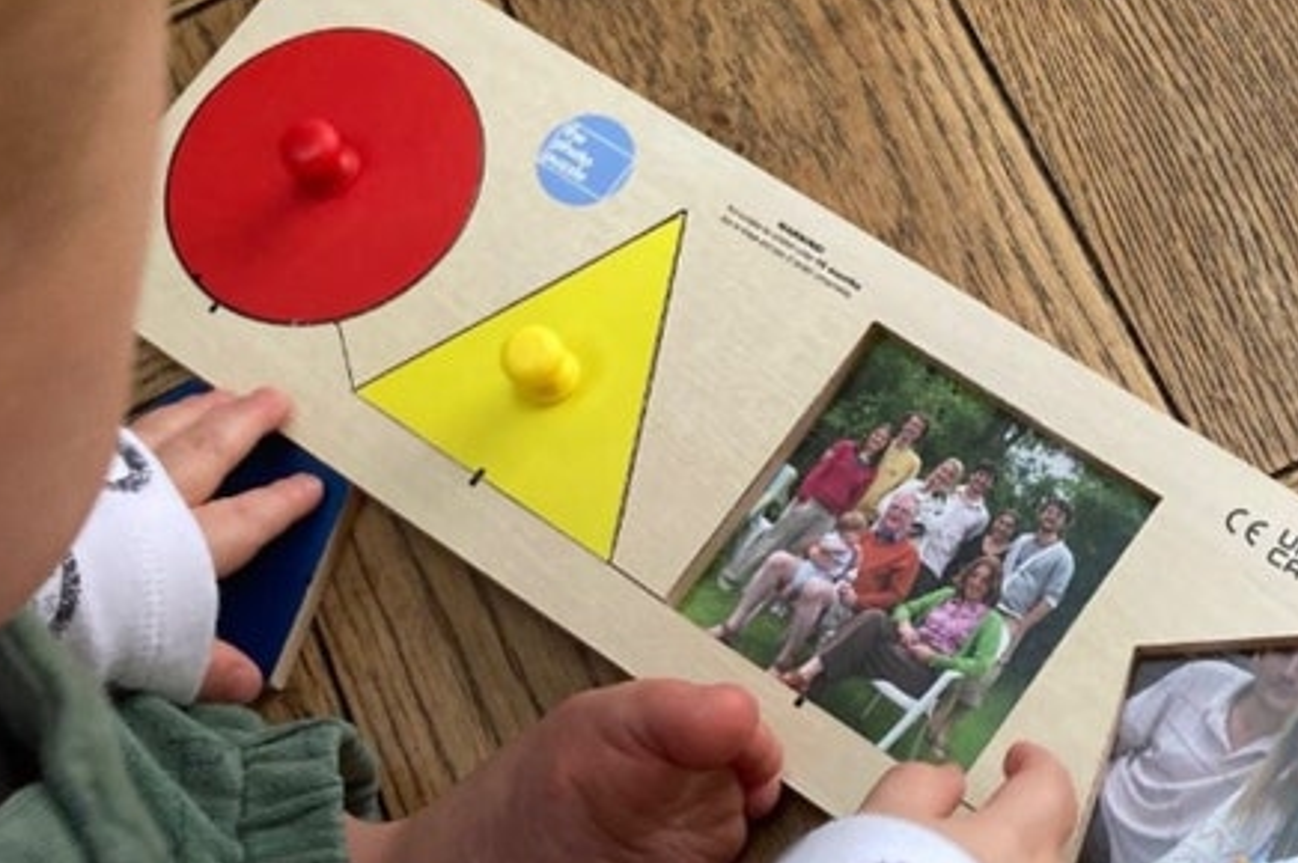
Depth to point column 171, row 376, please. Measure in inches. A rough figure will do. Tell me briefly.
Around 31 inches.
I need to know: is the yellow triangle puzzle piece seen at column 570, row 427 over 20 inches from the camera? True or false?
true
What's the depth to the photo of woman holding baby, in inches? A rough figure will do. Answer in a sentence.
The camera is 28 inches from the photo of woman holding baby.
